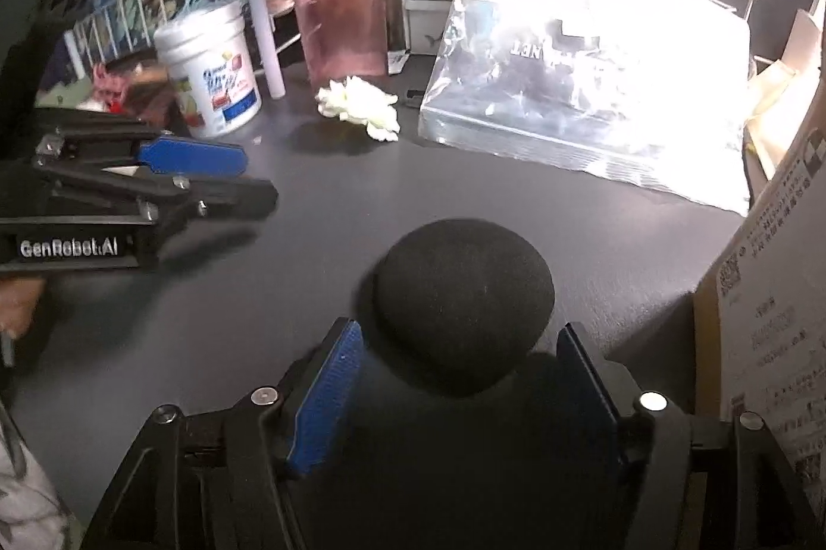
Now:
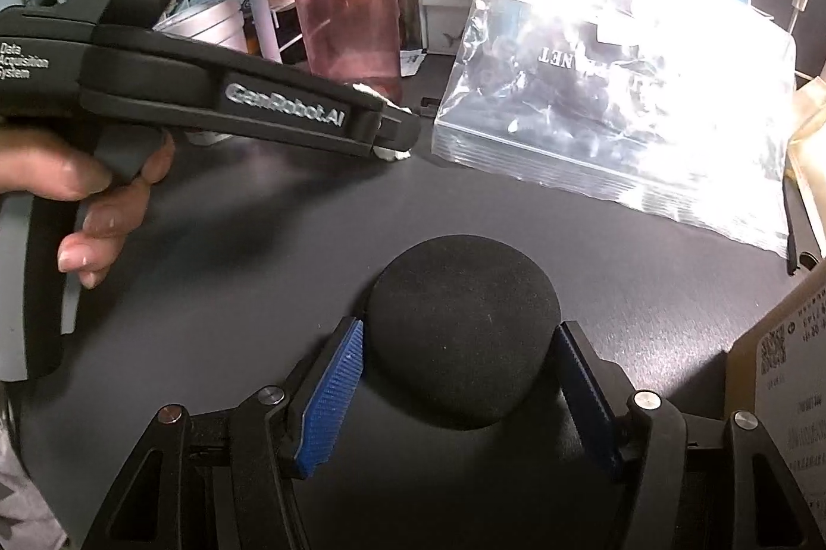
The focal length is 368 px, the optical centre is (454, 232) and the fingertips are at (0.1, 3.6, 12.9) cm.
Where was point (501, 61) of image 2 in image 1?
[477, 56]
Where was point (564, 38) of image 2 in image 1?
[532, 33]
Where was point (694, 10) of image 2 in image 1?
[651, 3]
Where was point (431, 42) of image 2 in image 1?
[414, 43]
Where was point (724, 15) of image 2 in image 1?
[681, 6]
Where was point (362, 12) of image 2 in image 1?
[352, 16]
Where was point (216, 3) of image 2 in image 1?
[216, 8]
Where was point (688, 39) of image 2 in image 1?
[646, 29]
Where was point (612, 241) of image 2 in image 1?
[583, 207]
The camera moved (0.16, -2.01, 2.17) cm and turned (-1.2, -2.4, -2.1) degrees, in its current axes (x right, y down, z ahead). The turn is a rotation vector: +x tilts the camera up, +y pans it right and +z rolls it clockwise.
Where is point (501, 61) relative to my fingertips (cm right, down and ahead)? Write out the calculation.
Same point in image 1: (477, 56)
Lens distortion: too large to triangulate
Depth by eye ≈ 18.6 cm
Right of the camera ≈ 2.6 cm
Down from the camera ≈ -9.4 cm
From the fingertips = (right, down, depth) − fingertips = (2.6, -9.4, 18.6) − (0.1, 3.6, 12.9) = (2.5, -13.0, 5.7) cm
If I closed now, would that point be between the fingertips? no
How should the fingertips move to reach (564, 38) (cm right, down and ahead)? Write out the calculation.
Same point in image 1: (532, 33)
Lens distortion: too large to triangulate
Depth by eye ≈ 17.9 cm
Right of the camera ≈ 6.2 cm
Down from the camera ≈ -10.9 cm
From the fingertips = (right, down, depth) − fingertips = (6.2, -10.9, 17.9) − (0.1, 3.6, 12.9) = (6.1, -14.5, 5.0) cm
If I closed now, would that point be between the fingertips? no
